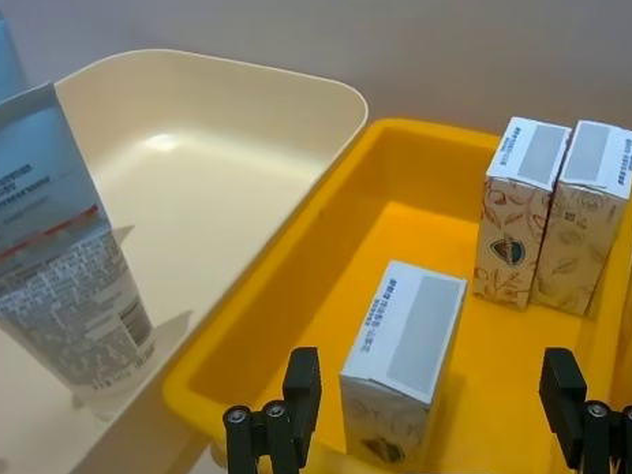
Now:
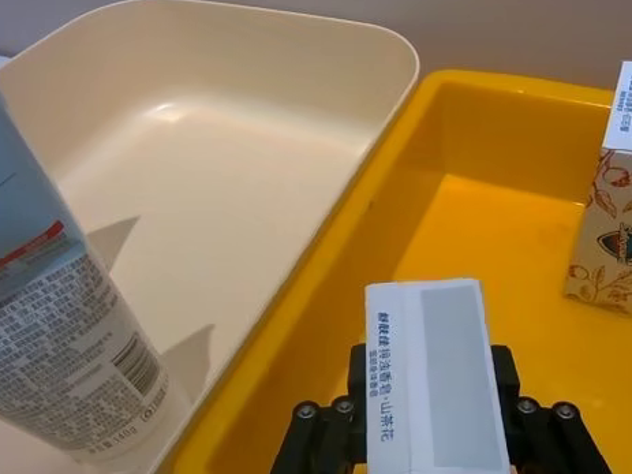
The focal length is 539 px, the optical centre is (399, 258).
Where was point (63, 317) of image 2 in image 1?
[89, 275]
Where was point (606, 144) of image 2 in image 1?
[488, 173]
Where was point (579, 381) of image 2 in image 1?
[478, 357]
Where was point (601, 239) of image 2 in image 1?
[493, 246]
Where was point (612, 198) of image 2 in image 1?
[496, 214]
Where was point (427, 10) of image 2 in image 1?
[377, 72]
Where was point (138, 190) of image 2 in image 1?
[134, 204]
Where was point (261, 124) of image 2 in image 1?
[241, 156]
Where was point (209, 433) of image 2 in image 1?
[190, 361]
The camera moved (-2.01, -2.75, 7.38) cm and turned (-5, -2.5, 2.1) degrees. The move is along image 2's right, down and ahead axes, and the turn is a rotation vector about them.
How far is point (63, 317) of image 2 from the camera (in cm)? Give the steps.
Same point in image 1: (89, 275)
Lens distortion: small
Without the rotation = (89, 275) rotated by (5, 2.5, -2.1) degrees = (119, 239)
Disparity in y = 239 - 317 = -78 px
Pixels from centre = 239 - 258 = -19 px
Depth = (focal length * move down - pixels from centre * move ahead) / disparity = (539 * (-2.75) - (-19) * 7.38) / (-78) = (-1482.25 - (-140.22)) / (-78) = -1342.03 / (-78) = 17.2 cm
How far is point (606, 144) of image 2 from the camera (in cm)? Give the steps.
Same point in image 1: (488, 173)
Lens distortion: small
Without the rotation = (488, 173) rotated by (5, 2.5, -2.1) degrees = (510, 119)
Disparity in x = 510 - 606 = -96 px
Pixels from centre = 510 - 399 = 111 px
Depth = (focal length * move right - pixels from centre * move ahead) / disparity = (539 * (-2.01) - 111 * 7.38) / (-96) = (-1083.39 - 819.18) / (-96) = -1902.57 / (-96) = 19.8 cm
